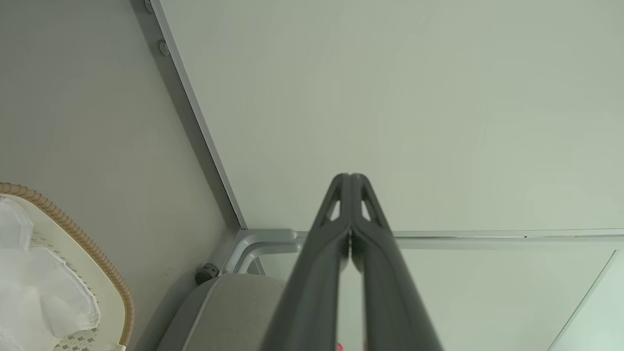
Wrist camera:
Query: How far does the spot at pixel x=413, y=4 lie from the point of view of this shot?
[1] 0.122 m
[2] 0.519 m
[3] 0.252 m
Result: [2] 0.519 m
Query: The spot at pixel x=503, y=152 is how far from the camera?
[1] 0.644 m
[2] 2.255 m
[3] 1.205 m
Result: [1] 0.644 m
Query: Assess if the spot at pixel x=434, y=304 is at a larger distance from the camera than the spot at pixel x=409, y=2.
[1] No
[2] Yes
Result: [2] Yes
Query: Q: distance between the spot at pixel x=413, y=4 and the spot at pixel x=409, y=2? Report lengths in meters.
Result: 0.009 m.
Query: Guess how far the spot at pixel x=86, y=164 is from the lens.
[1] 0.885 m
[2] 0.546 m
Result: [2] 0.546 m
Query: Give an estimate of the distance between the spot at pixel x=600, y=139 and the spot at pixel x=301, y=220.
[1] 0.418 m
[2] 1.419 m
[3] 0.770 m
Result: [3] 0.770 m
